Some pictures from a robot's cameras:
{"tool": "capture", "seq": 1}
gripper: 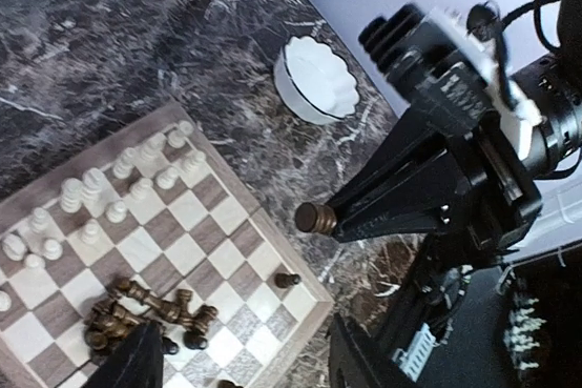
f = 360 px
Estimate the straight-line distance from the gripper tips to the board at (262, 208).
28 cm in a straight line.
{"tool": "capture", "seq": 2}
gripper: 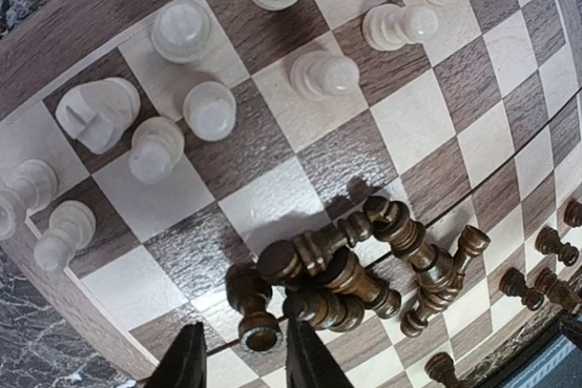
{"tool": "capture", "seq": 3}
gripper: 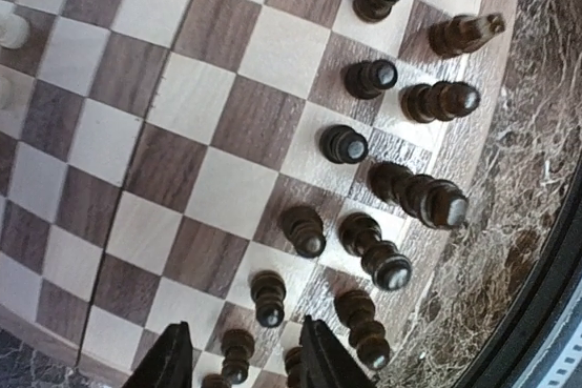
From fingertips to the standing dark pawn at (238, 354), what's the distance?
It's 6 cm.
